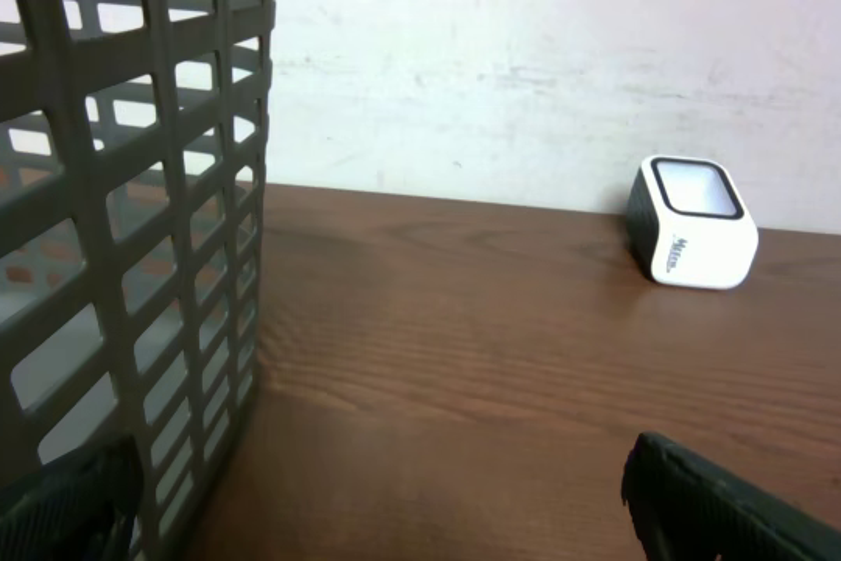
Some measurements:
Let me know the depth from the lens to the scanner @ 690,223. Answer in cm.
43.8 centimeters
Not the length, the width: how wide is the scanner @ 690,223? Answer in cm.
11.7 centimeters
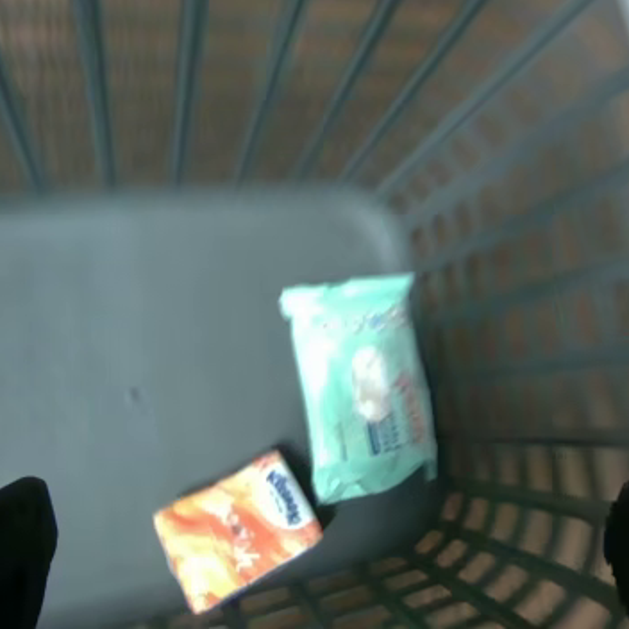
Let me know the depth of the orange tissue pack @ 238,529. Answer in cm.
30.4 centimeters
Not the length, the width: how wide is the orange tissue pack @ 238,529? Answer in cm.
5.7 centimeters
